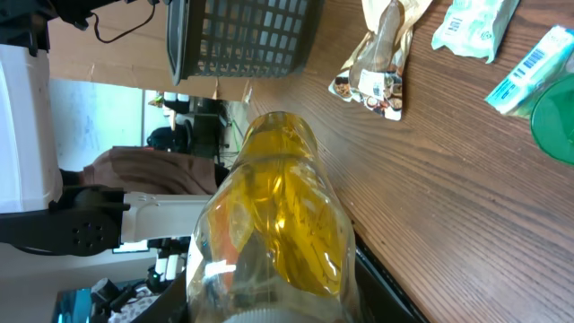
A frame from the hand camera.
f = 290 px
camera range gap pixel (26,266) over pixel (17,216): 222 cm.
farther of pixel (561,196) and pixel (465,130): Pixel (465,130).
pixel (136,114) depth from viewpoint: 218 cm.
direct distance pixel (136,114)–pixel (17,216): 206 cm.
pixel (246,51) observed depth: 57 cm.
pixel (526,183) camera range: 29 cm.
true distance pixel (465,130) to pixel (26,266): 347 cm.
est. distance pixel (246,51) to pixel (526,183): 49 cm.
